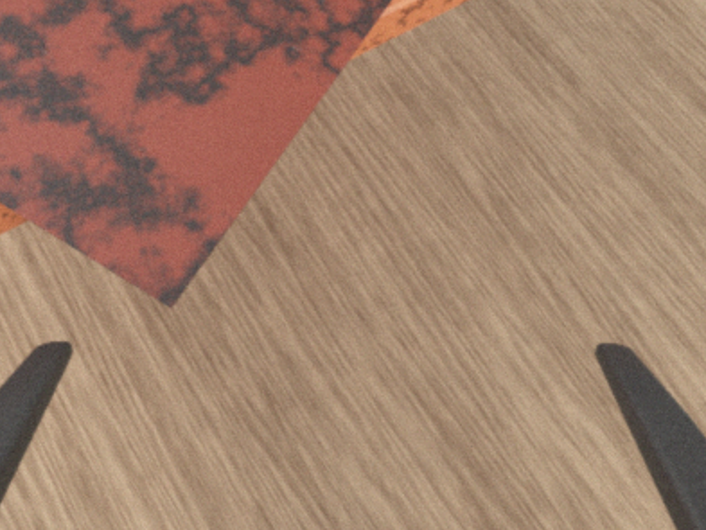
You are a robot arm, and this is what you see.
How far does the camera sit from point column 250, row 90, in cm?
Around 26.8 cm.
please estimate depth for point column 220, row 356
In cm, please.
Around 90.4 cm.
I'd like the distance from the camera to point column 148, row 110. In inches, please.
Around 10.2 in.
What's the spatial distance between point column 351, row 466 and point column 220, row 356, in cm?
Around 23.5 cm.
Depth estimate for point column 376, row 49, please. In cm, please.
Around 109.9 cm.
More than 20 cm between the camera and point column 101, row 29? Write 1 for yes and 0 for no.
1
